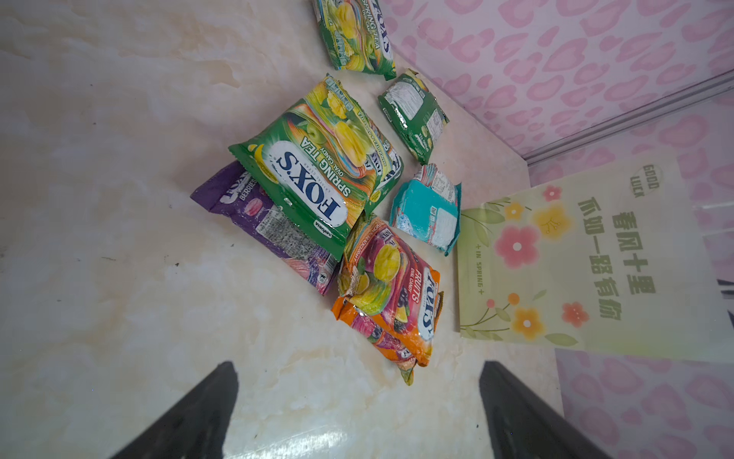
Compared with the jaws, the packet at (416, 117) is off to the right.
The packet at (416, 117) lies ahead of the gripper tips, along the gripper axis, by 40.4 cm.
